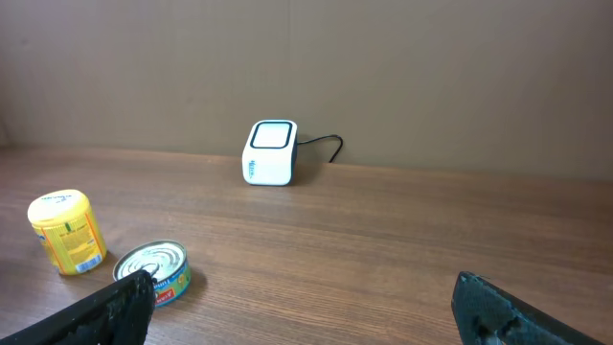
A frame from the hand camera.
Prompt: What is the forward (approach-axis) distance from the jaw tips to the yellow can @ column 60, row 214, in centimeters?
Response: approx. 21.3 cm

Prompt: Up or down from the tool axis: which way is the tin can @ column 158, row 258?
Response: down

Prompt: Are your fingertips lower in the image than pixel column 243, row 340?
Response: no

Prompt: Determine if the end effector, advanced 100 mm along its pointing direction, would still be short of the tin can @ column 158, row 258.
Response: yes

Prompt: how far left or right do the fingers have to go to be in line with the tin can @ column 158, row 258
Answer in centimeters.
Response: left 16.1 cm

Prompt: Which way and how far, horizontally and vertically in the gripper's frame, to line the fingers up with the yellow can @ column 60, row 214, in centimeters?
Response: left 26.7 cm, then down 11.1 cm

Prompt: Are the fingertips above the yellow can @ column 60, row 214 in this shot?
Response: no

